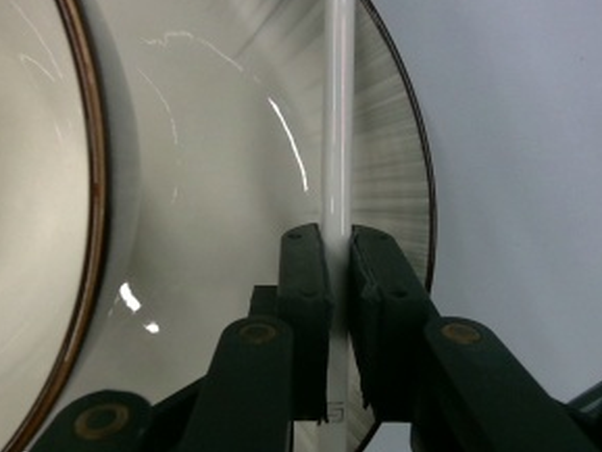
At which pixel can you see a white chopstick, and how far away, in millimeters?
(338,111), 85 millimeters

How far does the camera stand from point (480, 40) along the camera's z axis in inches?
5.27

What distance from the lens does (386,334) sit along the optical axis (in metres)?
0.074

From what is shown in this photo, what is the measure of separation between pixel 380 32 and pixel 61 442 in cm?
8.1

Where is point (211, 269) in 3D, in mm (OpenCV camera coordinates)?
(-21, 10, 107)

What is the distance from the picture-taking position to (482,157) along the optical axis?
139 millimetres

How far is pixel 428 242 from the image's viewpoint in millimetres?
92

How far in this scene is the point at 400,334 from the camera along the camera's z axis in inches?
2.91

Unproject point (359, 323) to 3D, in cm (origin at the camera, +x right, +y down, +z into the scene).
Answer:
(1.0, 1.7, 8.0)

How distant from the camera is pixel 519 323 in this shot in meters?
0.149

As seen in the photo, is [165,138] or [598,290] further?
[598,290]

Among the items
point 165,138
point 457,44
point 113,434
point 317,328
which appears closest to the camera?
point 113,434

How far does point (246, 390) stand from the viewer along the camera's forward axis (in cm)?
5.8

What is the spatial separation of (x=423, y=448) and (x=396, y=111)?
0.194 ft

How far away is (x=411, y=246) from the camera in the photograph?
0.094 m

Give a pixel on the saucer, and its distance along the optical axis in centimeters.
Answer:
(390, 142), 9.0 centimeters

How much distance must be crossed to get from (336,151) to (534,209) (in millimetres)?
89

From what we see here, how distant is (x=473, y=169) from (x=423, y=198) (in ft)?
0.190

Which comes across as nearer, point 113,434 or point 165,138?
point 113,434
